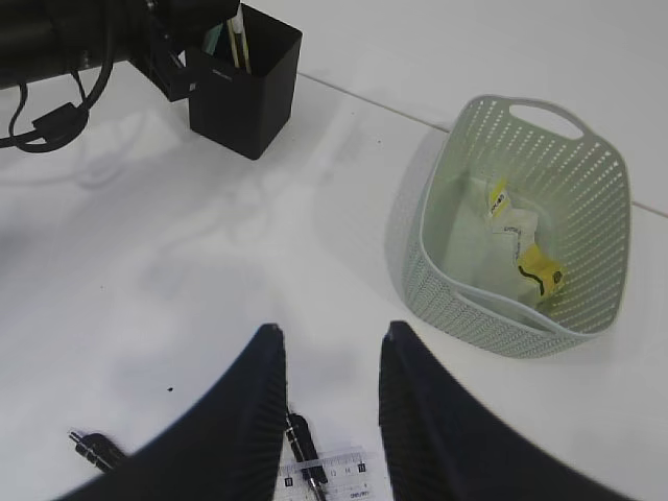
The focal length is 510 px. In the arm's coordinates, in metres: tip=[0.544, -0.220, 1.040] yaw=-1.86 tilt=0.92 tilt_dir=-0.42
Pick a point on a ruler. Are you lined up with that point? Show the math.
Ruler: at (349, 472)
Where the gripper would land if lowered vertically: (263, 446)
Gap right in the picture ≈ 0.058 m
Gap up in the picture ≈ -0.017 m
Picture right, in the arm's axes = (cos(yaw), sin(yaw)) = (cos(-1.86), sin(-1.86)) = (-0.285, -0.958)
Picture up, in the arm's axes = (-sin(yaw), cos(yaw)) = (0.958, -0.285)
Move = gap right × picture right + gap up × picture up = 0.058 × (-0.285, -0.958) + (-0.017) × (0.958, -0.285) = (-0.033, -0.051) m
Goal = tip + move = (0.544, -0.220) + (-0.033, -0.051) = (0.511, -0.271) m
Distance to move = √((-0.033)² + (-0.051)²) = 0.061 m
Lined up (within 0.02 m)? 0.061 ≥ 0.02, so no
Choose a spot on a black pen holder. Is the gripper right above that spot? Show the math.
Black pen holder: at (240, 110)
Where the gripper would land if lowered vertically: (263, 446)
Gap right in the picture ≈ -0.033 m
Gap up in the picture ≈ 0.266 m
Picture right, in the arm's axes = (cos(yaw), sin(yaw)) = (cos(-1.86), sin(-1.86)) = (-0.285, -0.958)
Picture up, in the arm's axes = (-sin(yaw), cos(yaw)) = (0.958, -0.285)
Move = gap right × picture right + gap up × picture up = -0.033 × (-0.285, -0.958) + 0.266 × (0.958, -0.285) = (0.264, -0.044) m
Goal = tip + move = (0.544, -0.220) + (0.264, -0.044) = (0.808, -0.264) m
Distance to move = √(0.264² + (-0.044)²) = 0.268 m
Lined up (within 0.02 m)? 0.268 ≥ 0.02, so no
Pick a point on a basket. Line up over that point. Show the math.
Basket: at (571, 182)
Where the gripper would land if lowered vertically: (263, 446)
Gap right in the picture ≈ 0.274 m
Gap up in the picture ≈ 0.225 m
Picture right, in the arm's axes = (cos(yaw), sin(yaw)) = (cos(-1.86), sin(-1.86)) = (-0.285, -0.958)
Picture up, in the arm's axes = (-sin(yaw), cos(yaw)) = (0.958, -0.285)
Move = gap right × picture right + gap up × picture up = 0.274 × (-0.285, -0.958) + 0.225 × (0.958, -0.285) = (0.137, -0.327) m
Goal = tip + move = (0.544, -0.220) + (0.137, -0.327) = (0.681, -0.547) m
Distance to move = √(0.137² + (-0.327)²) = 0.355 m
Lined up already (within 0.02 m)? 0.355 ≥ 0.02, so no
